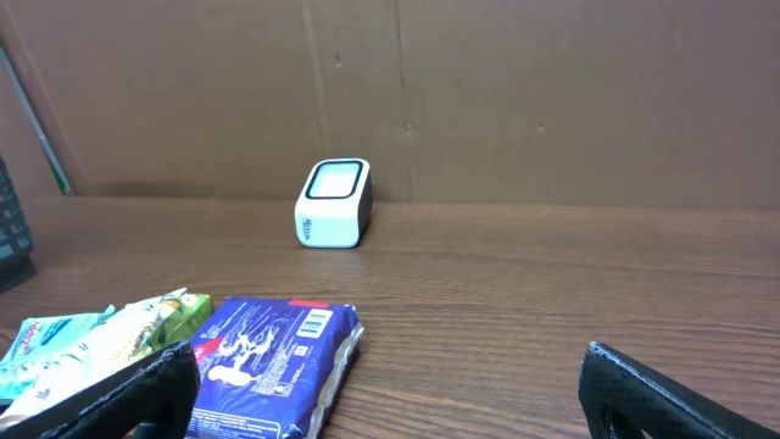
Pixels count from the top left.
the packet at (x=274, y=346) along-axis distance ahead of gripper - 15.4 cm
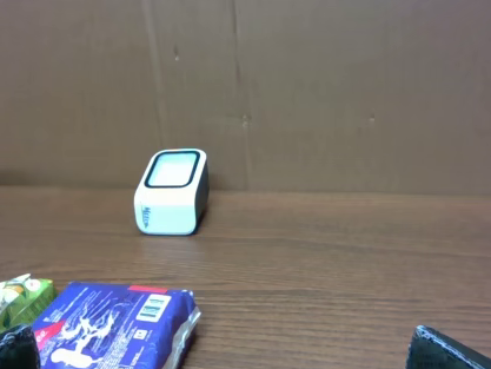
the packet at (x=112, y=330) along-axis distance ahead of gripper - 15.4 cm
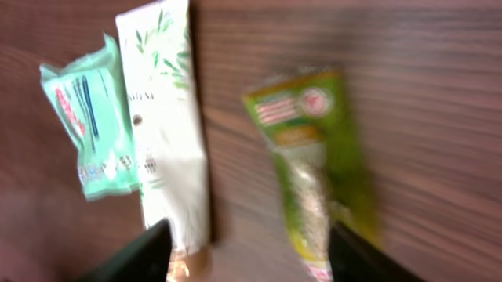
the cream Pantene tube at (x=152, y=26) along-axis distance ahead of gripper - 12.7 cm
